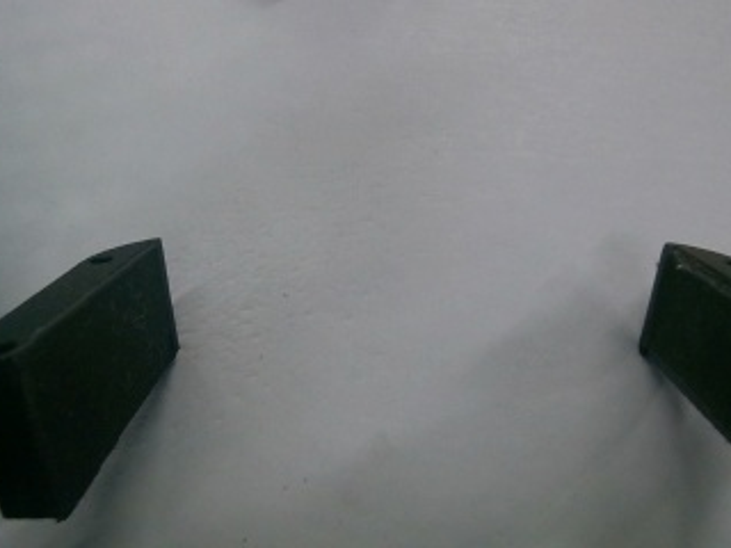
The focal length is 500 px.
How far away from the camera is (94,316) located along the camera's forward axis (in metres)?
0.067

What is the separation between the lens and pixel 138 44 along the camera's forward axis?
12.9 centimetres

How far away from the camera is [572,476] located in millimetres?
87

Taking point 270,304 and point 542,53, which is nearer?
point 270,304

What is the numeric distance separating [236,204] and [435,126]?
51 millimetres

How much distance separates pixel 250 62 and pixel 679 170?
109mm

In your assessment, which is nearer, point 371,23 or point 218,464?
point 218,464

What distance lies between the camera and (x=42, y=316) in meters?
0.062

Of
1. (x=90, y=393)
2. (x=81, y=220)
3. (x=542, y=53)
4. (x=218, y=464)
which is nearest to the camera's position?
(x=90, y=393)

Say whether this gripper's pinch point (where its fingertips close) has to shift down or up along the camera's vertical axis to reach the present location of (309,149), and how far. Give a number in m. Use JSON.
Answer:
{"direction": "up", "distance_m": 0.036}

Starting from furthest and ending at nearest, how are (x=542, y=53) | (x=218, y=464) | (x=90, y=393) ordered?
1. (x=542, y=53)
2. (x=218, y=464)
3. (x=90, y=393)

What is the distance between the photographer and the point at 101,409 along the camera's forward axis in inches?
2.67

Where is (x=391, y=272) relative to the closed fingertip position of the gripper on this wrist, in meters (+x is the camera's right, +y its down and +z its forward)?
(-0.007, -0.007, -0.009)

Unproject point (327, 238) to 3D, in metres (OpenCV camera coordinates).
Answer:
(-0.008, -0.008, 0.107)

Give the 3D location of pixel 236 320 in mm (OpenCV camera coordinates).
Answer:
(-26, 9, 99)

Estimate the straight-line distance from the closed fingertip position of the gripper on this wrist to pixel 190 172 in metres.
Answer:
0.060

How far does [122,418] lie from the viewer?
2.85 inches

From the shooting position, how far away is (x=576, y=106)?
0.123m

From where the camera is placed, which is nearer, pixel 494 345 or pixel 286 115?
pixel 494 345

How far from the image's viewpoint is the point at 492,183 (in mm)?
113

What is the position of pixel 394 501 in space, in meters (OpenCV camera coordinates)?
(0.005, 0.039, 0.085)

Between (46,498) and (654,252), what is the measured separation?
0.380 ft

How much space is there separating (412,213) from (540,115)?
0.143 ft

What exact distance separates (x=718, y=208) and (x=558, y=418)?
0.213ft

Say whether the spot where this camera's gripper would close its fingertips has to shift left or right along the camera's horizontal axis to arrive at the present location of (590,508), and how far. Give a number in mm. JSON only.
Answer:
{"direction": "right", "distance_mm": 26}

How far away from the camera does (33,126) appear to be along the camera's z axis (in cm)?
11.8
